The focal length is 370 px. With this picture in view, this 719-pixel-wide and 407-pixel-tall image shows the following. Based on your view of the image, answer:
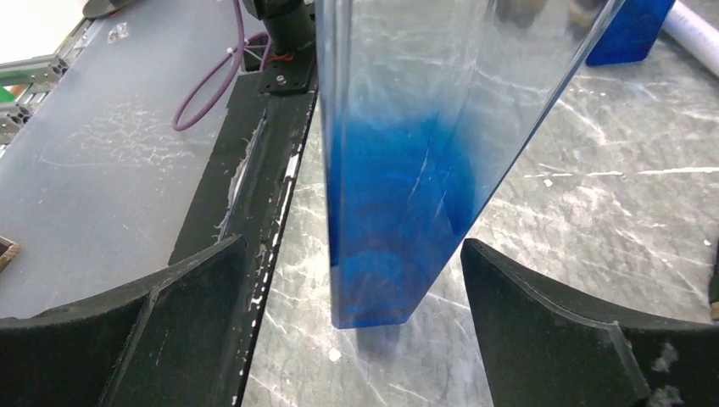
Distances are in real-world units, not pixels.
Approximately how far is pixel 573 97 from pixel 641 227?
0.515ft

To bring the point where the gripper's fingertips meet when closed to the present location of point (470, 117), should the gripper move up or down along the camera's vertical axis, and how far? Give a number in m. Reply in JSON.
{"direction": "up", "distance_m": 0.043}

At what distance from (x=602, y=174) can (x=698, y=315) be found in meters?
0.131

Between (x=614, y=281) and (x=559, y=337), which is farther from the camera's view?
(x=614, y=281)

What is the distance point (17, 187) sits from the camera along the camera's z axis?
0.511 m

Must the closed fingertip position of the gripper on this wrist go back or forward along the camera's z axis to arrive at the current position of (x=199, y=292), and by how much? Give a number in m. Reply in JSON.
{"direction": "back", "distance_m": 0.040}

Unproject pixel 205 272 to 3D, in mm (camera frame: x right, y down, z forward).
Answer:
(-50, 22, 113)

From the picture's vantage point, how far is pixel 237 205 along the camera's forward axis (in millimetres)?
403

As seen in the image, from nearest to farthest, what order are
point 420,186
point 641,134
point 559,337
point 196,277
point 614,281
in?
point 559,337, point 196,277, point 420,186, point 614,281, point 641,134

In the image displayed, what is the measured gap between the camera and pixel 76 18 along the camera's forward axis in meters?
0.783

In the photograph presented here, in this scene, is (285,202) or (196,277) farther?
(285,202)

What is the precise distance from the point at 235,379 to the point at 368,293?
0.560 feet

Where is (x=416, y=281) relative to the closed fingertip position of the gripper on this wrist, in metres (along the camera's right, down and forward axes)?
(0.034, 0.026, 0.058)

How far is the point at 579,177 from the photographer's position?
0.336 meters

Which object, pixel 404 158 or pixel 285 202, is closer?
pixel 404 158

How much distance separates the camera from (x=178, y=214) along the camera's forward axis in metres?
0.414

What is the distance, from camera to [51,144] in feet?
1.800

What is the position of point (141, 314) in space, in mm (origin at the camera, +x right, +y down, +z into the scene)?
(-50, 25, 82)

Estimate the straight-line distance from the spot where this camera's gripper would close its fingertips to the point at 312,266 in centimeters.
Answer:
20.7

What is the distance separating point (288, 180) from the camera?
0.409m

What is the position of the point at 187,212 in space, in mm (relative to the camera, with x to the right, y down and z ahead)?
(-200, 12, 411)

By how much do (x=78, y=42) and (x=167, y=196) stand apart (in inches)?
20.90

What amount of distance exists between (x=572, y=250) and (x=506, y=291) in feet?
0.793

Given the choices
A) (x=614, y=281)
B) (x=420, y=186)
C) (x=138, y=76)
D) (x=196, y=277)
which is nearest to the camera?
(x=196, y=277)

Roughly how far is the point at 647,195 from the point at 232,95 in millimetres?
490

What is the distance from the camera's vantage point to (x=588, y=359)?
0.064 metres

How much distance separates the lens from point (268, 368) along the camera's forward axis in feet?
1.003
